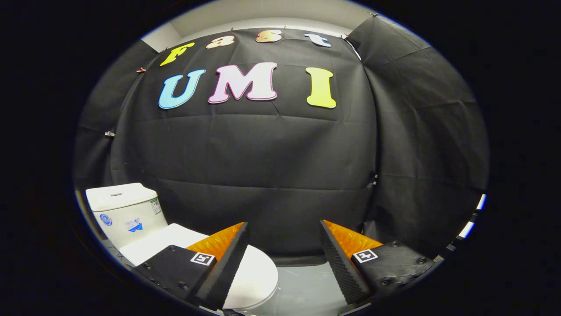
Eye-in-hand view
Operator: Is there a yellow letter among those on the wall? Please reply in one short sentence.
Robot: Yes, there is a yellow letter on the wall.
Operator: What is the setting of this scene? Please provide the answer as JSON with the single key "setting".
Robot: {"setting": "an enclosure lined with dark fabric"}
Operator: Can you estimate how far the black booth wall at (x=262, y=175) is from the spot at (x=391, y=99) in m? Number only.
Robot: 0.842
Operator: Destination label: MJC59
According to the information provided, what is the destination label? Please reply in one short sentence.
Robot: The destination label is MJC59.
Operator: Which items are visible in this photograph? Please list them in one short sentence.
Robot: The photograph shows a white toilet, colourful letters, black fabric and the two jaws of a gripper.
